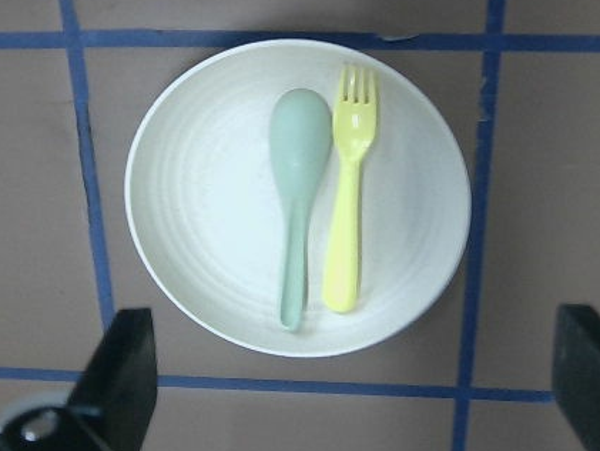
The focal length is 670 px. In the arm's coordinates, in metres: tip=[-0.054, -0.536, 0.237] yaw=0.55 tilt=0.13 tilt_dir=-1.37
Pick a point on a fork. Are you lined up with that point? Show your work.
Fork: at (358, 90)
Going straight down, the gripper lands at: (352, 95)
Gap right in the image ~ 0.004 m
Gap up in the image ~ 0.002 m
Image right, in the arm's axes = (cos(yaw), sin(yaw)) = (cos(0.55), sin(0.55)) = (0.853, 0.523)
Image up, in the arm's axes = (-sin(yaw), cos(yaw)) = (-0.523, 0.853)
Move = gap right * image right + gap up * image up = 0.004 * (0.853, 0.523) + 0.002 * (-0.523, 0.853) = (0.002, 0.004) m
Target = tip + move = (-0.054, -0.536) + (0.002, 0.004) = (-0.052, -0.532) m
Length of the move = sqrt(0.002**2 + 0.004**2) = 0.004 m
Lined up (within 0.02 m)? 0.004 < 0.02, so yes
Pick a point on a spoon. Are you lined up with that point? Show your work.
Spoon: at (301, 119)
Going straight down, the gripper lands at: (352, 95)
Gap right in the image ~ -0.029 m
Gap up in the image ~ -0.015 m
Image right, in the arm's axes = (cos(yaw), sin(yaw)) = (cos(0.55), sin(0.55)) = (0.853, 0.523)
Image up, in the arm's axes = (-sin(yaw), cos(yaw)) = (-0.523, 0.853)
Move = gap right * image right + gap up * image up = -0.029 * (0.853, 0.523) + (-0.015) * (-0.523, 0.853) = (-0.017, -0.028) m
Target = tip + move = (-0.054, -0.536) + (-0.017, -0.028) = (-0.071, -0.564) m
Length of the move = sqrt((-0.017)**2 + (-0.028)**2) = 0.033 m
Lined up (within 0.02 m)? 0.033 >= 0.02, so no
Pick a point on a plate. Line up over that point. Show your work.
Plate: at (203, 210)
Going straight down, the gripper lands at: (352, 95)
Gap right in the image ~ -0.093 m
Gap up in the image ~ -0.077 m
Image right, in the arm's axes = (cos(yaw), sin(yaw)) = (cos(0.55), sin(0.55)) = (0.853, 0.523)
Image up, in the arm's axes = (-sin(yaw), cos(yaw)) = (-0.523, 0.853)
Move = gap right * image right + gap up * image up = -0.093 * (0.853, 0.523) + (-0.077) * (-0.523, 0.853) = (-0.039, -0.114) m
Target = tip + move = (-0.054, -0.536) + (-0.039, -0.114) = (-0.093, -0.650) m
Length of the move = sqrt((-0.039)**2 + (-0.114)**2) = 0.120 m
Lined up already (within 0.02 m)? 0.120 >= 0.02, so no
